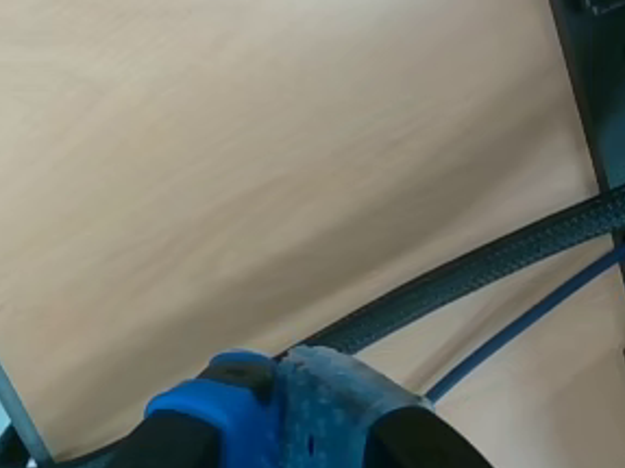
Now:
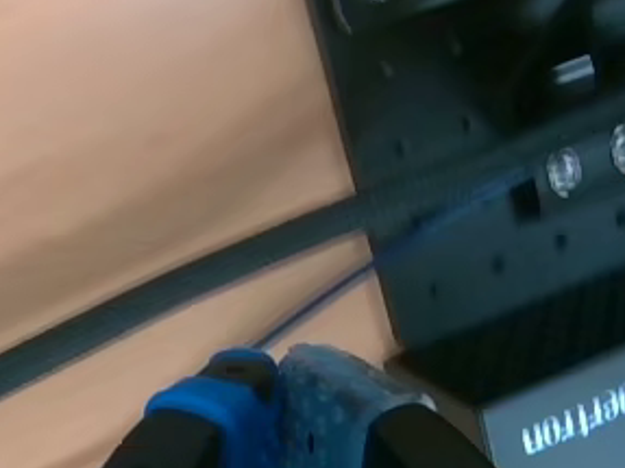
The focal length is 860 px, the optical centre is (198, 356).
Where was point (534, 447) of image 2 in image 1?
out of view
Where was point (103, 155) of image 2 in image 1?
[335, 166]
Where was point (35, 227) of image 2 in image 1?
[271, 242]
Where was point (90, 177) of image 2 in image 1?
[323, 189]
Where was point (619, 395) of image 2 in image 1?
out of view
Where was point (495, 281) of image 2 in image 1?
out of view
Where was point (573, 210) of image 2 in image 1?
out of view
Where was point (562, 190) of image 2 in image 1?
out of view
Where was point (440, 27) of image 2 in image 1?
out of view
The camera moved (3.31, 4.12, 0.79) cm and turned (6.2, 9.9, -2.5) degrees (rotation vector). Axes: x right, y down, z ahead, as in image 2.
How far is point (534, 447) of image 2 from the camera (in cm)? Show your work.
Same point in image 1: out of view, so can't triangulate
Estimated depth ≈ 30.7 cm
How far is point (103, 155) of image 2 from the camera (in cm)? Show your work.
Same point in image 1: (335, 166)
Lens distortion: small
With the camera's turn undone = (335, 166) rotated by (-6.2, -9.9, 2.5) degrees = (190, 266)
Shift in y = 266 − 155 = 111 px
Pixels from centre = 266 − 356 = -90 px
Depth = (focal length × move down − pixels from centre × move ahead) ÷ shift = (860 × 4.12 − (-90) × 0.79) ÷ 111 = (3543.2 − (-71.1)) ÷ 111 = 3614.3 ÷ 111 = 32.6 cm
